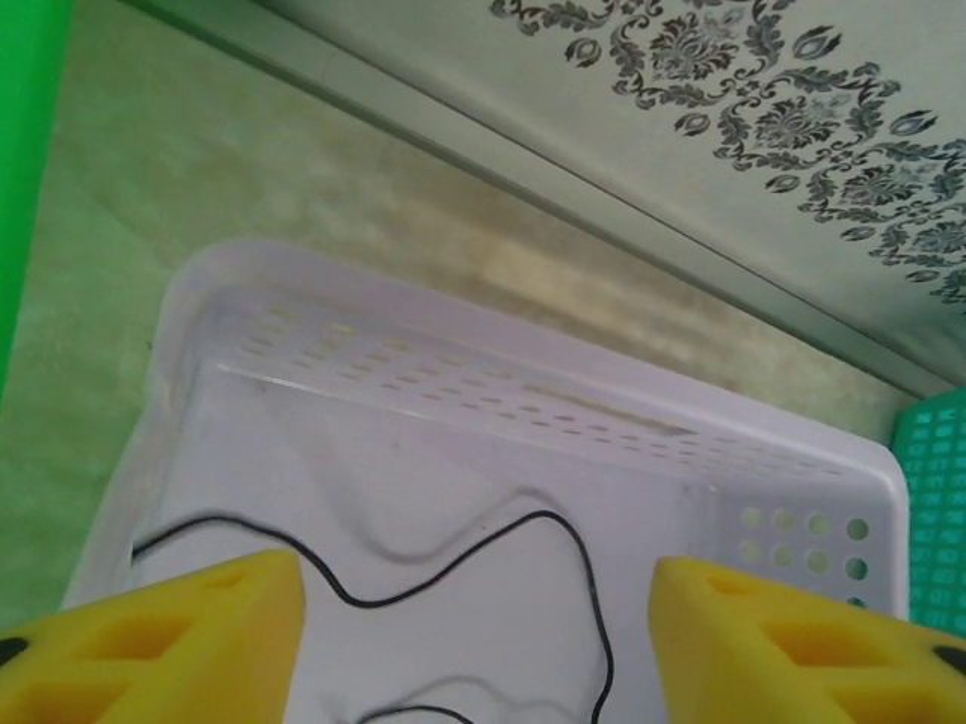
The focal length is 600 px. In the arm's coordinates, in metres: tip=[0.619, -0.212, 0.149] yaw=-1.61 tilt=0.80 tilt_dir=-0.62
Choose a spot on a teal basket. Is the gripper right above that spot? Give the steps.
Teal basket: at (930, 430)
Going straight down, the gripper lands at: (299, 528)
Offset right in the image ≈ 0.344 m
Offset up in the image ≈ 0.046 m
Image right, in the arm's axes = (cos(yaw), sin(yaw)) = (cos(-1.61), sin(-1.61)) = (-0.039, -0.999)
Image up, in the arm's axes = (-sin(yaw), cos(yaw)) = (0.999, -0.039)
Move = offset right · image right + offset up · image up = 0.344 · (-0.039, -0.999) + 0.046 · (0.999, -0.039) = (0.033, -0.345) m
New position = tip + move = (0.619, -0.212) + (0.033, -0.345) = (0.652, -0.557) m
Distance to move = √(0.033² + (-0.345)²) = 0.347 m
Lined up (within 0.02 m)? 0.347 ≥ 0.02, so no
